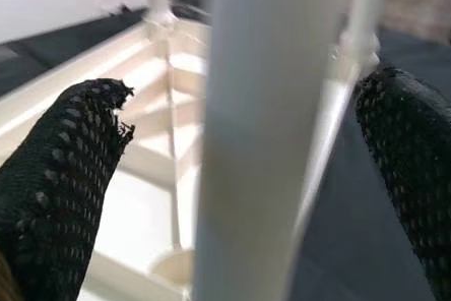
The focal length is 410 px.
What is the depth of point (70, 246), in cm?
6.8
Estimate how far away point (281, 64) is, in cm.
9.4
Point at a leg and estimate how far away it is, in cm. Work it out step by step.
Location: (272, 85)
Edges: (207, 83), (321, 92)
Size in the image = √((321 - 207)² + (92 - 83)²) = 114 px
Actual size ≈ 2.8 cm
Depth = focal length · actual size / size in the image = 410 · 2.8 / 114 = 10.1 cm
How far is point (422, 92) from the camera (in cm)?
8.2
